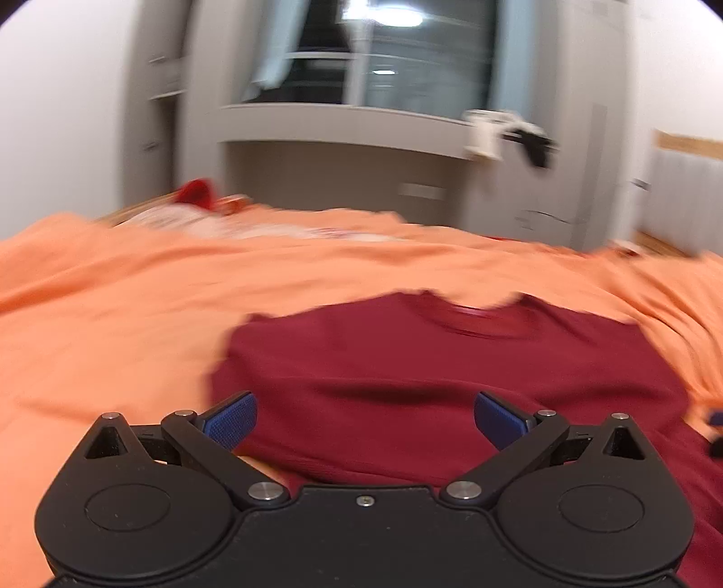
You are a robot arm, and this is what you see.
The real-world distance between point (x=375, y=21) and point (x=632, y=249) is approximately 2.28 metres.
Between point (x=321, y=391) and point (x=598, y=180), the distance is 2.09 metres.
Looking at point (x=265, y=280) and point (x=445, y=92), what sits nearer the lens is point (x=265, y=280).
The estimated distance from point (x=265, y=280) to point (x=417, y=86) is 2.39 metres.
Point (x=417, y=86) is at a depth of 2.08 metres.
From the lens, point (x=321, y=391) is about 0.21 metres away.
